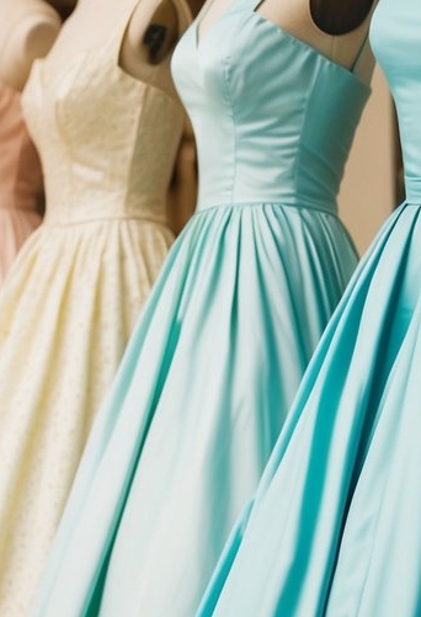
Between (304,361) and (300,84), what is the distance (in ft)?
1.32

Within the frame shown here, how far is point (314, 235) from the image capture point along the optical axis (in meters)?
2.99

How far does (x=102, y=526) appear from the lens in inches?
114

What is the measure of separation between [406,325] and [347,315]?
0.09m

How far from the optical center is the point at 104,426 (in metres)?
3.05

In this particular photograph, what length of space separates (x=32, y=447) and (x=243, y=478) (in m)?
0.59

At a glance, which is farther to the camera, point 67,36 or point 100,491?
point 67,36

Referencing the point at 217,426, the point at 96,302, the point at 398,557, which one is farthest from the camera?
the point at 96,302

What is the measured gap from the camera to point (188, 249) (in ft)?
10.0

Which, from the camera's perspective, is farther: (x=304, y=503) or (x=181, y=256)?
(x=181, y=256)

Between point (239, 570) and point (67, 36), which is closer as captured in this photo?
point (239, 570)

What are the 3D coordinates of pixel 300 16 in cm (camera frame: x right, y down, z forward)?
(13, -42, 291)

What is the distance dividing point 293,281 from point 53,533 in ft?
2.02

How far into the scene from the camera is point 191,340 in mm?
2938

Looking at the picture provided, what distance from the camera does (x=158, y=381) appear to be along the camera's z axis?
9.76 ft

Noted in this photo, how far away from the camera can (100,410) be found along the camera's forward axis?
313cm

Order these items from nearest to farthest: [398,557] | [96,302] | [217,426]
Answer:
[398,557]
[217,426]
[96,302]

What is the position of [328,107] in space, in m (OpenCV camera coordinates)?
(0.17, -0.29, 2.95)

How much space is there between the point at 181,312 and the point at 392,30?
0.62m

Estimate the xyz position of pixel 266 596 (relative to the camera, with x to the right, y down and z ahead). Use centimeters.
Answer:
(7, 35, 241)

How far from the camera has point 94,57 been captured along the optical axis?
134 inches

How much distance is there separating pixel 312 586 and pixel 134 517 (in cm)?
55

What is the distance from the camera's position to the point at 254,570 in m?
2.46
